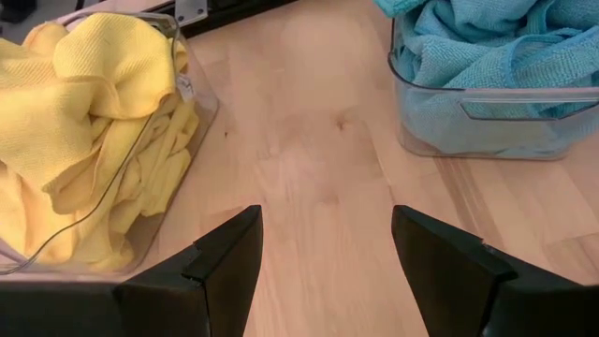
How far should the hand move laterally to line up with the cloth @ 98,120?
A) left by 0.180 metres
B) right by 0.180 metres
A
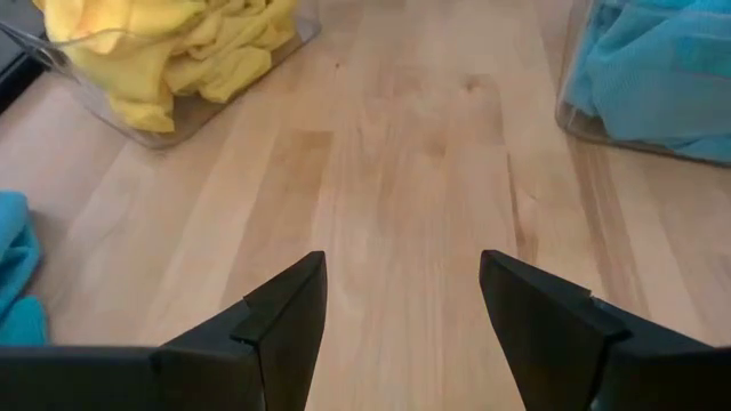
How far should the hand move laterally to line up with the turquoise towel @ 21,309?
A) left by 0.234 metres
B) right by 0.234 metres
A
